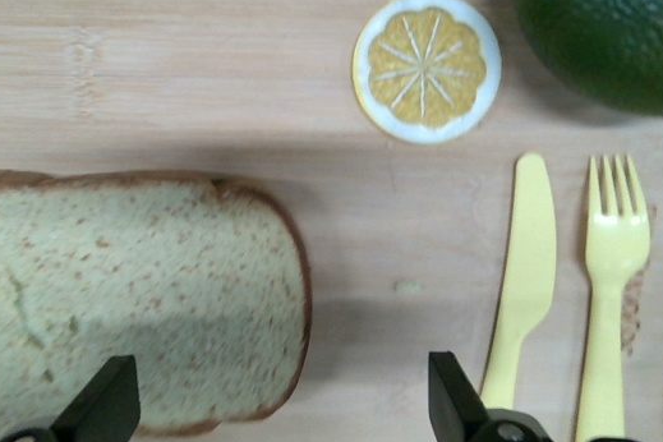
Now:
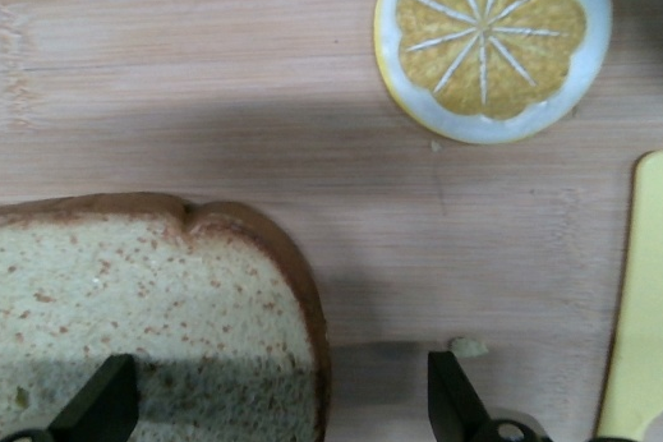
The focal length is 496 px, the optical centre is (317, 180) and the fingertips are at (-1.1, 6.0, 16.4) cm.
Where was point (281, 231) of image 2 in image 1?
[282, 201]
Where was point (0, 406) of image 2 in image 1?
[55, 332]
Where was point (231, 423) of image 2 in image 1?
[240, 339]
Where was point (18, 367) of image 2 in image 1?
[74, 299]
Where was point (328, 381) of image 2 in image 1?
[311, 306]
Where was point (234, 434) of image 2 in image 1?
[242, 348]
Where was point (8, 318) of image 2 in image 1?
[71, 260]
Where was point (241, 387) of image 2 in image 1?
[250, 311]
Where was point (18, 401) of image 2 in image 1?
[71, 327]
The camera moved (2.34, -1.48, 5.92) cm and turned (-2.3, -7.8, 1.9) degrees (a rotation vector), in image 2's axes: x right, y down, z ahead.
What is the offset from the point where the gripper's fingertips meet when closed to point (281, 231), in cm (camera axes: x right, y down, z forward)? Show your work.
In image 1: (282, 201)
Lens distortion: small
With the camera's turn undone = (282, 201) rotated by (2.3, 7.8, -1.9) degrees = (350, 181)
Shift in x = 350 − 281 = 69 px
Pixels from centre = 350 − 317 = 33 px
Depth = (focal length × move right − pixels from centre × move ahead) ÷ shift = (496 × 2.34 − 33 × 5.92) ÷ 69 = (1160.64 − 195.36) ÷ 69 = 965.28 ÷ 69 = 14.0 cm
Right of the camera = (x − centre x) × depth ÷ focal length = (281 − 317) × 14.0 ÷ 496 = -1.0 cm
Down from the camera = (y − centre y) × depth ÷ focal length = (231 − 180) × 14.0 ÷ 496 = 1.4 cm
Offset = (right, down, depth) − fingertips = (-1.0, 1.4, 14.0) − (-1.1, 6.0, 16.4) = (0.1, -4.6, -2.4) cm
Would the fingertips close on that exact spot? no
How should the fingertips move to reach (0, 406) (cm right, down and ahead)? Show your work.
In image 1: (55, 332)
Lens distortion: small
With the camera's turn undone = (55, 332) rotated by (2.3, 7.8, -1.9) degrees = (143, 309)
Shift in x = 143 − 0 = 143 px
Pixels from centre = 143 − 317 = -174 px
Depth = (focal length × move right − pixels from centre × move ahead) ÷ shift = (496 × 2.34 − (-174) × 5.92) ÷ 143 = (1160.64 − (-1030.08)) ÷ 143 = 2190.72 ÷ 143 = 15.3 cm
Right of the camera ≈ -9.9 cm
Down from the camera ≈ 7.1 cm
Offset = (right, down, depth) − fingertips = (-9.9, 7.1, 15.3) − (-1.1, 6.0, 16.4) = (-8.8, 1.1, -1.1) cm
Would the fingertips close on that exact spot? no
